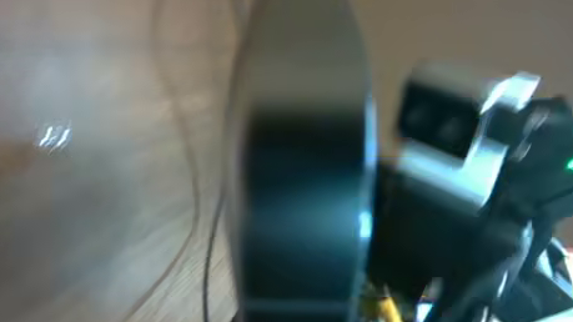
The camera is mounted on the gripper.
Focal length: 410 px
spatial distance the spot at pixel (124, 190) to the phone near (305, 187) ... 25 centimeters
the spot at pixel (139, 91) depth (from camera) ... 28 centimeters
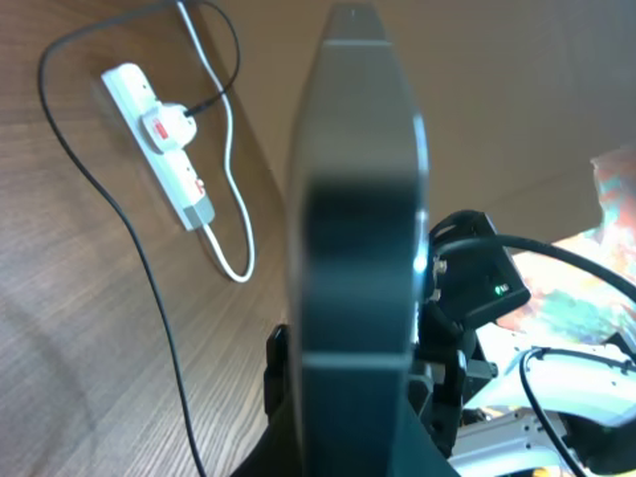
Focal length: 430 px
spatial distance the phone near (358, 225) to the spot at pixel (490, 228) ... 23 centimeters
the phone near (358, 225) depth (from camera) ... 5 centimeters
